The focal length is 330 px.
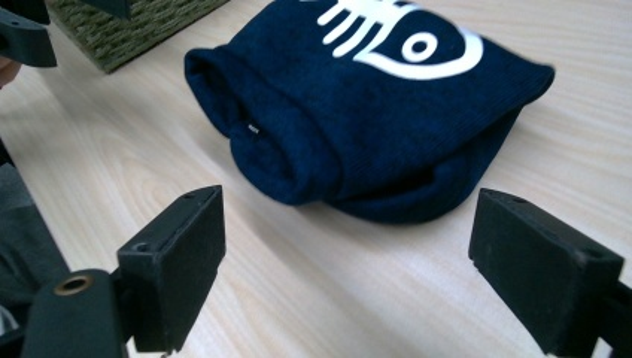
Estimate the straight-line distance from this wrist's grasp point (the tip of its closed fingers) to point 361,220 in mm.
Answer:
81

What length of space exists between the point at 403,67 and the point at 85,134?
0.925 feet

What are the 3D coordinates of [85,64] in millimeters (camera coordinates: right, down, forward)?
(-268, -133, 375)

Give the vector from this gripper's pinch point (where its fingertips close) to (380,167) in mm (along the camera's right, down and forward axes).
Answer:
(24, -12, 49)

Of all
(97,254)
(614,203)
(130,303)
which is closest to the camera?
(130,303)

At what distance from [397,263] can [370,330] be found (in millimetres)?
37

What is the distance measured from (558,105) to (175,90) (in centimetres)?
30.9

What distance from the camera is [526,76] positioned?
6.75 inches

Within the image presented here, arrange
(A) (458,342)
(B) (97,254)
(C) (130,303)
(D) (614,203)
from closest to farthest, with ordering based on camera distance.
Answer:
(C) (130,303), (A) (458,342), (D) (614,203), (B) (97,254)

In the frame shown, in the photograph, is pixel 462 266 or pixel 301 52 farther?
pixel 301 52

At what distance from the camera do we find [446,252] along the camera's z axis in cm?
16.9

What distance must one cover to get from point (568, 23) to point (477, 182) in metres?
0.180

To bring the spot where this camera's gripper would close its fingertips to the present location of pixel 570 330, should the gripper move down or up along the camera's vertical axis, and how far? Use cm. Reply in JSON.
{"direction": "down", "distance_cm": 2.3}

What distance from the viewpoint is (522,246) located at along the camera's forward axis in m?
0.075

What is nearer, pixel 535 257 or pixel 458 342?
pixel 535 257

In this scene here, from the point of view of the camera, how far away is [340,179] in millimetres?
159

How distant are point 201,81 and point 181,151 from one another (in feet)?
0.201

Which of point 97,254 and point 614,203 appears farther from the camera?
point 97,254

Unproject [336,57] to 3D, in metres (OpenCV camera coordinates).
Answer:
(0.014, -0.084, 0.223)

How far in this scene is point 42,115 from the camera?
32.9cm

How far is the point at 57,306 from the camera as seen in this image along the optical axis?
0.173 ft

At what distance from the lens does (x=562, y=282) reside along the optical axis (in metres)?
0.064

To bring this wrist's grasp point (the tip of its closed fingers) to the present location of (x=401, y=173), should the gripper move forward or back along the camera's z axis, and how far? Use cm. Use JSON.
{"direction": "forward", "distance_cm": 5.0}

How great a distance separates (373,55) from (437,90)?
4.9cm

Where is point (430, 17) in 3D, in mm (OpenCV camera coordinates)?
(72, -101, 201)

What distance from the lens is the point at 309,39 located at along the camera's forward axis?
0.242m

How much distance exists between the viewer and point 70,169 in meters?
0.269
